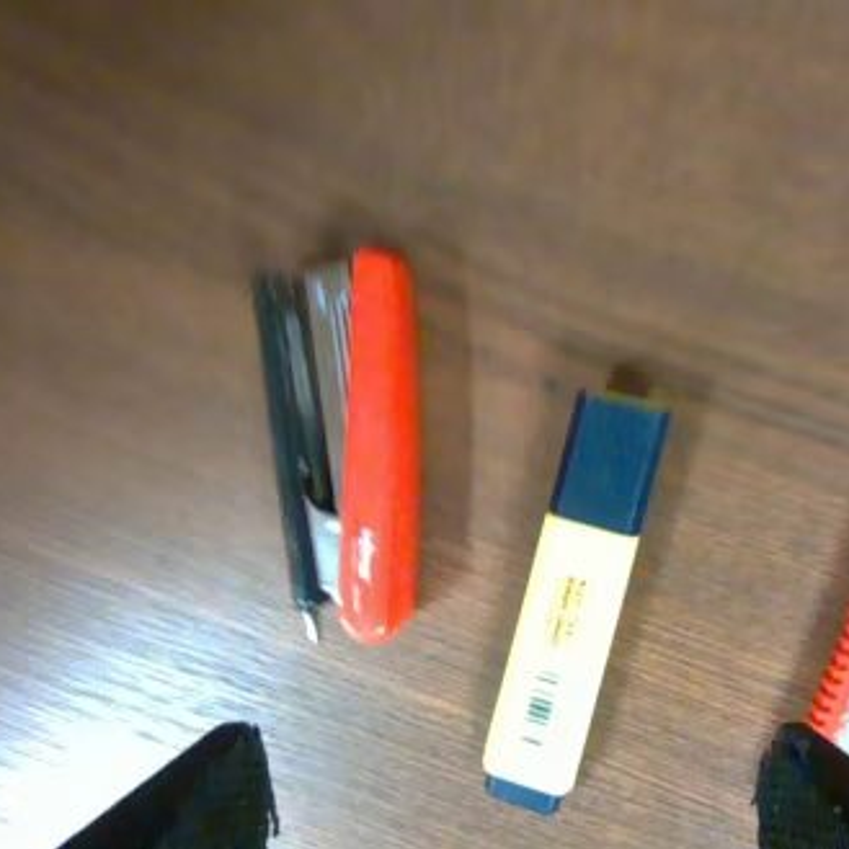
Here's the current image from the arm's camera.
Confirm or deny: the red utility knife located at x=336, y=310 is wider than 0.09m.
Answer:
Nope.
Confirm or deny: the yellow highlighter located at x=618, y=424 is wider than 0.01m.
Answer:
Yep.
wondering how long the red utility knife located at x=336, y=310 is
In meters, please. Answer in a sentence.
Answer:
Based on the photo, the length of the red utility knife located at x=336, y=310 is estimated at 0.102m.
Give me the longest visible dimension of the yellow highlighter located at x=618, y=424. In meters, please. Answer in a sentence.
Answer:
The longest measurement of the yellow highlighter located at x=618, y=424 is around 0.116m.
I'd like the distance from the camera to the yellow highlighter located at x=618, y=424. In meters, please. Answer in a sentence.
Answer:
The yellow highlighter located at x=618, y=424 appears at a camera distance of 0.212m.
